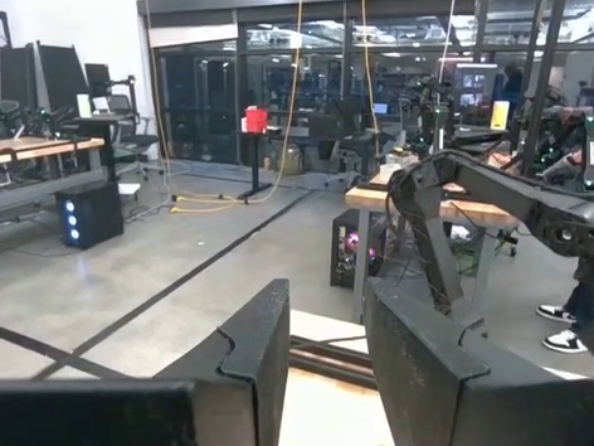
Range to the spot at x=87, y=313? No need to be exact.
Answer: Maybe 2.7 m.
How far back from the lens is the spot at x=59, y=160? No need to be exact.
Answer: It's 3.8 m away.
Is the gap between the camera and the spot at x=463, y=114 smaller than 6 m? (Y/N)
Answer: Y
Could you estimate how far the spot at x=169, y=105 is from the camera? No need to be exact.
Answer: Depth: 6.0 m.
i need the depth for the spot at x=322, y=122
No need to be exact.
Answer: The spot at x=322, y=122 sits about 5.1 m away.
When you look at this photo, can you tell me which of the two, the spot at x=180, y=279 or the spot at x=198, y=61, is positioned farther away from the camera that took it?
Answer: The spot at x=198, y=61 is further.
